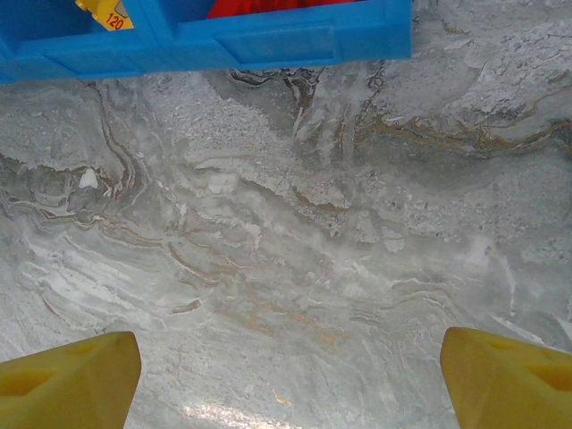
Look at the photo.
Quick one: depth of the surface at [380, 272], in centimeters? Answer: The distance from the camera to the surface at [380, 272] is 20.7 centimeters.
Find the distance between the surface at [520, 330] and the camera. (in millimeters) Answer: In camera coordinates, the surface at [520, 330] has a depth of 179 millimeters.
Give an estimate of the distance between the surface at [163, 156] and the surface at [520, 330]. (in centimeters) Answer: Measured in 3D, the distance from the surface at [163, 156] to the surface at [520, 330] is 26.2 centimeters.
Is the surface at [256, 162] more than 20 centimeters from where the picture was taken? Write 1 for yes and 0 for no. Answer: 1
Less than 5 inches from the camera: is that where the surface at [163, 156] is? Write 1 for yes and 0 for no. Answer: 0
